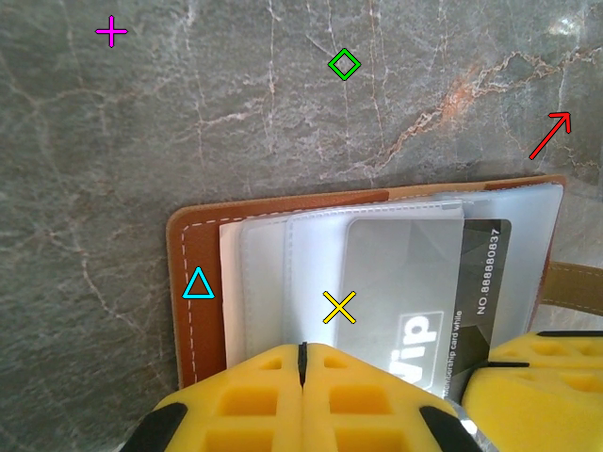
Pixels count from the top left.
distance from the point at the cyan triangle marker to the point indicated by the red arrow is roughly 15.7 cm
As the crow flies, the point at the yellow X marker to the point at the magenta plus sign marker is 7.7 cm.
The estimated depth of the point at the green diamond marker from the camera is 8.6 cm.
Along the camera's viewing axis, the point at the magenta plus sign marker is 6.1 cm out.
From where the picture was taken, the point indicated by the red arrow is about 14.7 cm away.
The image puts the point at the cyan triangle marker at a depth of 7.9 cm.
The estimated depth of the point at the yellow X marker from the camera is 9.7 cm.
